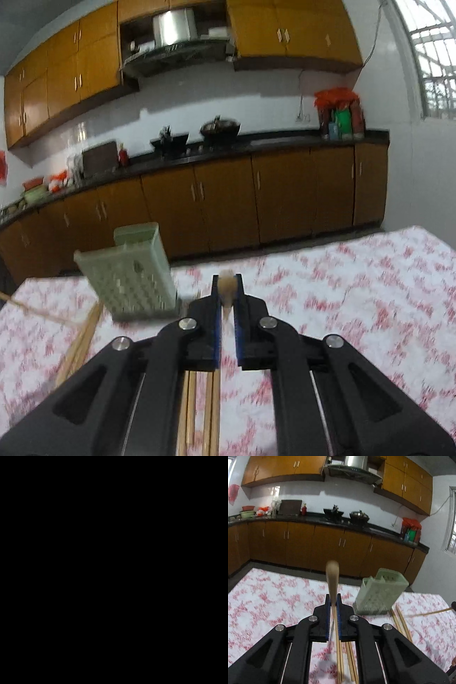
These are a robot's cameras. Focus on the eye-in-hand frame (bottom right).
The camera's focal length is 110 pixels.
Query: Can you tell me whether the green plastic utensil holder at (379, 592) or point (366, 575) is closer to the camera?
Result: green plastic utensil holder at (379, 592)
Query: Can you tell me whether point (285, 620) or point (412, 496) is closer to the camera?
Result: point (285, 620)
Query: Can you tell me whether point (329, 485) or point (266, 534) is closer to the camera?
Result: point (266, 534)
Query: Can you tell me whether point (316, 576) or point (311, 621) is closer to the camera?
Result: point (311, 621)
